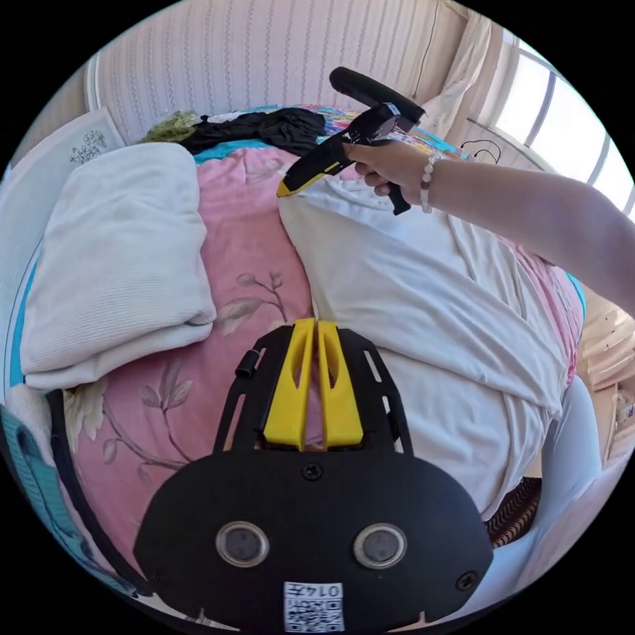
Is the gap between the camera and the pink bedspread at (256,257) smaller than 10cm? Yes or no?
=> No.
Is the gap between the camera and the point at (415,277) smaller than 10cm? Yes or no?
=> No.
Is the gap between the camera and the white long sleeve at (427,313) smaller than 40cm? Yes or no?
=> Yes.
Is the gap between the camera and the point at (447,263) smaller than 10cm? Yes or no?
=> No.
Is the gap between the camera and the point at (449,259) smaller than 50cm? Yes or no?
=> Yes.
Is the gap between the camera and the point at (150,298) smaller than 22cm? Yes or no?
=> Yes.
